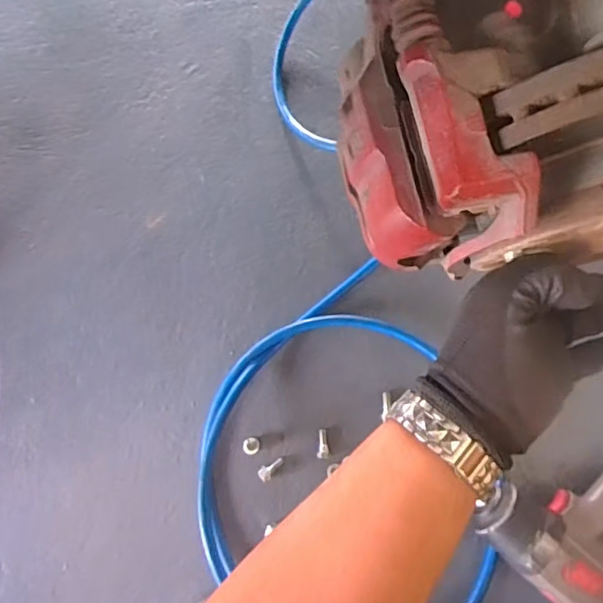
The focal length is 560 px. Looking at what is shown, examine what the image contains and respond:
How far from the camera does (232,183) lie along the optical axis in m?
0.719

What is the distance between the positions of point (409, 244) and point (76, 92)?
1.986ft

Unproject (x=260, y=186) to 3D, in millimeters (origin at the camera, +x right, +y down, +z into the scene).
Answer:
(-54, -150, 717)

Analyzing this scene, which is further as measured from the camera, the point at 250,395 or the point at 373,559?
the point at 250,395

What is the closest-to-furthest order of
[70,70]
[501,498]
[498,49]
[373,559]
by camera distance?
[498,49] → [373,559] → [501,498] → [70,70]

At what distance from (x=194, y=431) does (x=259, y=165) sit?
346 mm

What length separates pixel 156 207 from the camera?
0.712 metres

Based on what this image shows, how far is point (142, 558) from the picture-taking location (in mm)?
640

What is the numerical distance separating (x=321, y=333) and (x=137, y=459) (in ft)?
0.861

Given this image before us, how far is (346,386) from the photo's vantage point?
0.679 m

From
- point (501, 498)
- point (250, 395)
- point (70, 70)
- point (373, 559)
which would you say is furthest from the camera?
point (70, 70)

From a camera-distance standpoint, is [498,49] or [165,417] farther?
[165,417]

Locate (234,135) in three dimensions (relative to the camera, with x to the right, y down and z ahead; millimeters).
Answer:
(-89, -221, 731)

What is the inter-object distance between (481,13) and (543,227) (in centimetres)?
23.2

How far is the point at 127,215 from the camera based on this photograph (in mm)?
707

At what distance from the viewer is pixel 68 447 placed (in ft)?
2.153

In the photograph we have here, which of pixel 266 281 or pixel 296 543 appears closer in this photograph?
pixel 296 543

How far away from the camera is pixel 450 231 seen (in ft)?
0.920

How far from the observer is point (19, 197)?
707 mm

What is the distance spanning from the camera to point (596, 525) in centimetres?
60.2

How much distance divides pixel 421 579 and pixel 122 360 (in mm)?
482

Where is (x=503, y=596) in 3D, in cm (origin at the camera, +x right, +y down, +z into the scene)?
(22.4, 32.7, 63.3)

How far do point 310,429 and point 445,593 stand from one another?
22.9 centimetres
